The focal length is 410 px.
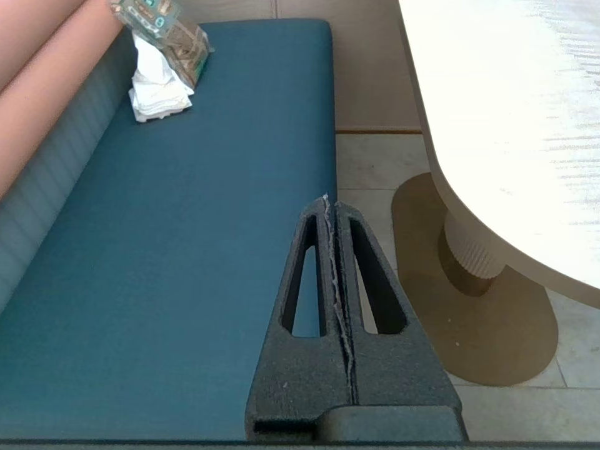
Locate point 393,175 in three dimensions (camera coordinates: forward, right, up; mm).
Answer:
(1573, 356, 190)

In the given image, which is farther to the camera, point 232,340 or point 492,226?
point 232,340

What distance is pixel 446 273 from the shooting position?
3.990 ft

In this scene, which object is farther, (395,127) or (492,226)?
(395,127)

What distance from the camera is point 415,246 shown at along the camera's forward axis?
129.2cm

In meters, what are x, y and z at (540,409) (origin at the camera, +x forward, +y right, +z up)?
(0.977, 0.577, -0.443)

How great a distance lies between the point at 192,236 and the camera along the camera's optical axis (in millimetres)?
728

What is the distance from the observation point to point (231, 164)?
0.854 meters

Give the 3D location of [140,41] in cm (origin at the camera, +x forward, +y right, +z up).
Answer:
(95.3, -37.5, 43.1)

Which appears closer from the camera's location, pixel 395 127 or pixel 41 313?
pixel 41 313

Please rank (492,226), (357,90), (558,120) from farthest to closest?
(357,90) → (558,120) → (492,226)

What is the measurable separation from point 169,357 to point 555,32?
67.8cm

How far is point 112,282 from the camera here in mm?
667

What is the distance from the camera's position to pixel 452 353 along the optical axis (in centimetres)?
106.5

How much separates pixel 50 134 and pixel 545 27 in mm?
840

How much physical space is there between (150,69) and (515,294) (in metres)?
1.139

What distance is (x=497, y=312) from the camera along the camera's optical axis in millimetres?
1135

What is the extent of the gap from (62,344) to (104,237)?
0.682ft

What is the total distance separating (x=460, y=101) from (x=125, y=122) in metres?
0.802

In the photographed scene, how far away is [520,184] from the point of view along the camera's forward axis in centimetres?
35.4

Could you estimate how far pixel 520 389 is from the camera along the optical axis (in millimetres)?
1010

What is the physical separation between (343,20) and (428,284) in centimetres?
91.7

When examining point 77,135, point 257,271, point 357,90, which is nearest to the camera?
point 257,271
